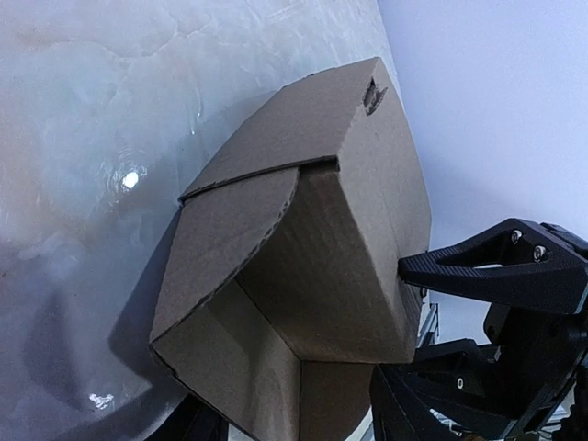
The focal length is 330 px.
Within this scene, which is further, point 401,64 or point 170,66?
point 401,64

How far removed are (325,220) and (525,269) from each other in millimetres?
81

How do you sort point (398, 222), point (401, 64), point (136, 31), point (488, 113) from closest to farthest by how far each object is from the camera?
point (136, 31)
point (398, 222)
point (488, 113)
point (401, 64)

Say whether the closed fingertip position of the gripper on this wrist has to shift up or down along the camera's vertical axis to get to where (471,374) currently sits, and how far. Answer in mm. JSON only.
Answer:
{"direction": "down", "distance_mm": 29}

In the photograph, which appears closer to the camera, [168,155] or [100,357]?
[100,357]

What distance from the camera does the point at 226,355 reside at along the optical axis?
0.10 metres

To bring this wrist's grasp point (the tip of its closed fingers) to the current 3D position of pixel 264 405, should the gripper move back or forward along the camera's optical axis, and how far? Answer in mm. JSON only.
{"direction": "forward", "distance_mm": 20}

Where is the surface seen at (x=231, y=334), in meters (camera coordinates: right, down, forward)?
(-0.023, 0.042, 0.113)

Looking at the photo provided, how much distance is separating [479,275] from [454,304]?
0.58m

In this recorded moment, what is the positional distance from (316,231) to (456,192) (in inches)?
21.92

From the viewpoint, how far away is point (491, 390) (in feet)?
0.40

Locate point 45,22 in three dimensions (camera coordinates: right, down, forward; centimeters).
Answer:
(-7.6, -6.1, 6.5)

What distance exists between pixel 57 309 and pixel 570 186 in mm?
690

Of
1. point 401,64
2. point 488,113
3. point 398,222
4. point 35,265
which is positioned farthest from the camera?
point 401,64

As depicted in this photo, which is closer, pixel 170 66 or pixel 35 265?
pixel 35 265

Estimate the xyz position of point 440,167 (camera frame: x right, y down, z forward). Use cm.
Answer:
(27.8, -10.2, 57.4)

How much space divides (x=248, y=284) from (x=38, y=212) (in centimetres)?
7.9

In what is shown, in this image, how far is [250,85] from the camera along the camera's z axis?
15.3cm

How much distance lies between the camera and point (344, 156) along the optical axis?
0.280 ft

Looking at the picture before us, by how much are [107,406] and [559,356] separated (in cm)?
17.0

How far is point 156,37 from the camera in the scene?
0.341ft

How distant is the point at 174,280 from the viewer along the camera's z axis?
8.3 cm

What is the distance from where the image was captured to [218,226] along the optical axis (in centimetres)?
8.9

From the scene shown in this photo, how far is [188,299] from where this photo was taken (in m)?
0.07

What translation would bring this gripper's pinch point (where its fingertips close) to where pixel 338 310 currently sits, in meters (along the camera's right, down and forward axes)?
(0.015, -0.017, 0.023)

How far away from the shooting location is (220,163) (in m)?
0.11

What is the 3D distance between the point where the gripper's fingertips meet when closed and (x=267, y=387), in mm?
35
